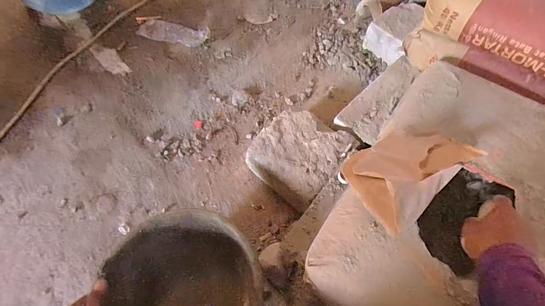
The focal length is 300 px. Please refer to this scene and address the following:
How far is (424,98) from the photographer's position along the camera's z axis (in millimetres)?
578

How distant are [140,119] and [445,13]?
2.557ft

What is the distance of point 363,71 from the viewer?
896mm

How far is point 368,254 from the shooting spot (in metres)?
0.414

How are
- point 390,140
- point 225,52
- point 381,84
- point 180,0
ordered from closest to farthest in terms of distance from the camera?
1. point 390,140
2. point 381,84
3. point 225,52
4. point 180,0

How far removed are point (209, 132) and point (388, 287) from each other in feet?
1.805

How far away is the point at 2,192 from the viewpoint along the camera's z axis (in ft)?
2.104

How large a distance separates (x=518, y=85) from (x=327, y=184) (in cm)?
48.2

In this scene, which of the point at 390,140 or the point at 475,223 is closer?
the point at 475,223

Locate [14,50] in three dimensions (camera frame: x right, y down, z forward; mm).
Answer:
(-740, -294, 854)

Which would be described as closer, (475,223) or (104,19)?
(475,223)

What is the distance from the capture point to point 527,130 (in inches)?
21.11

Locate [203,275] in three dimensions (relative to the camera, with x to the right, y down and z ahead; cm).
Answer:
(-11.9, 20.9, 50.9)

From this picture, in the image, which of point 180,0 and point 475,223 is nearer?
point 475,223

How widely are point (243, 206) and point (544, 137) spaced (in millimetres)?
601

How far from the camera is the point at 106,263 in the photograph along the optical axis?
45.5 cm

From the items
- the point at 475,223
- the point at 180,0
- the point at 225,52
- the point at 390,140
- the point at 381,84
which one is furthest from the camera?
the point at 180,0

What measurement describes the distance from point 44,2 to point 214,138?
28.40 inches

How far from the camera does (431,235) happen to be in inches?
20.06

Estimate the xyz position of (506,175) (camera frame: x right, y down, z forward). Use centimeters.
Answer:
(38.3, 3.7, 48.7)

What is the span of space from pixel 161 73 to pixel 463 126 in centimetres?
75.7

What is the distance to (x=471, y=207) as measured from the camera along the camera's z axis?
0.514 meters

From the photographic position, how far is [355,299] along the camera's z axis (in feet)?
1.340
